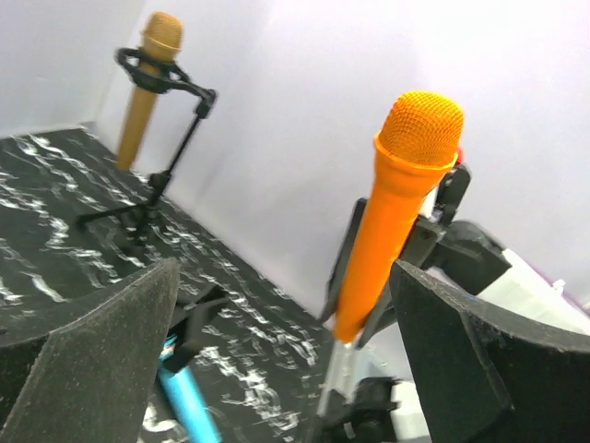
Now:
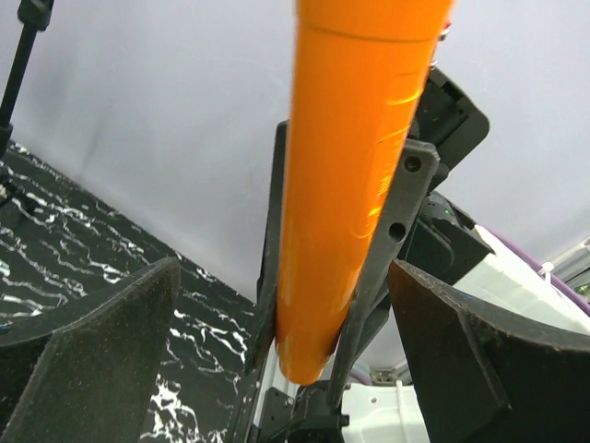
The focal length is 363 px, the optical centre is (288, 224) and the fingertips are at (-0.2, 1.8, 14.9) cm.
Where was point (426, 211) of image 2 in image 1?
[462, 236]
